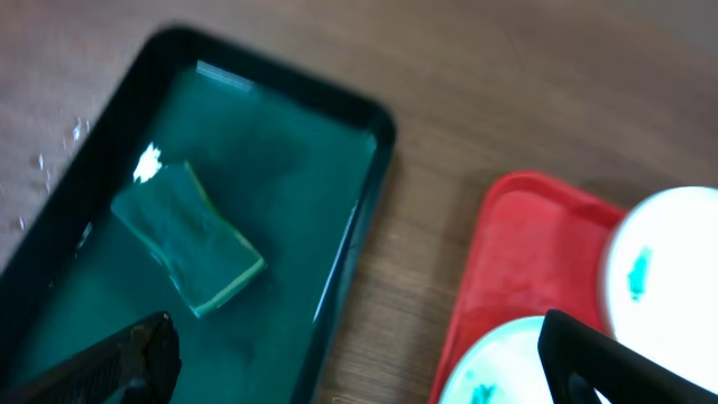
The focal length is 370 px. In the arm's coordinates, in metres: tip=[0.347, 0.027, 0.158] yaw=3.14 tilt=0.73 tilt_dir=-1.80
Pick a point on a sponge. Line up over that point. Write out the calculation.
Sponge: pixel (210, 258)
Spot straight below the gripper: (310, 309)
Error right in the picture ≈ -0.066 m
Error up in the picture ≈ 0.032 m
Picture right, in the arm's axes = (cos(yaw), sin(yaw)) = (cos(3.14), sin(3.14)) = (-1.000, 0.002)
Picture up, in the arm's axes = (-sin(yaw), cos(yaw)) = (-0.002, -1.000)
Move = error right · picture right + error up · picture up = -0.066 · (-1.000, 0.002) + 0.032 · (-0.002, -1.000) = (0.066, -0.032) m
Goal = tip + move = (0.347, 0.027) + (0.066, -0.032) = (0.413, -0.005) m
Distance to move = √(0.066² + (-0.032)²) = 0.073 m
Already lined up (within 0.02 m)? 0.073 ≥ 0.02, so no
